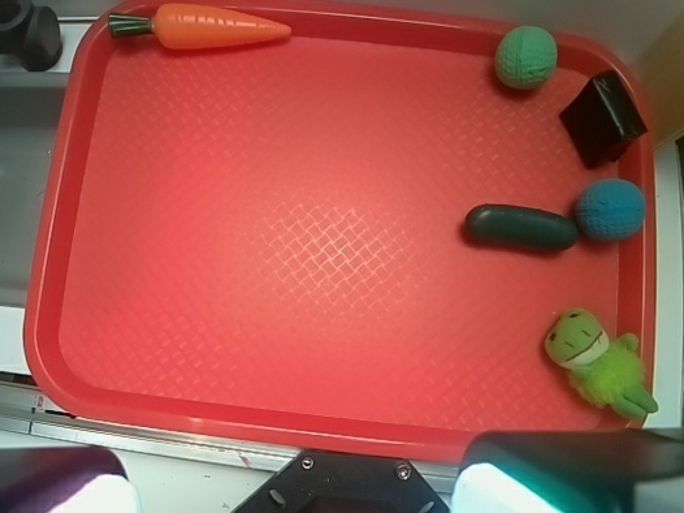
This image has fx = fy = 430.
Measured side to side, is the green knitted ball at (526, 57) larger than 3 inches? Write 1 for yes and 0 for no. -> 0
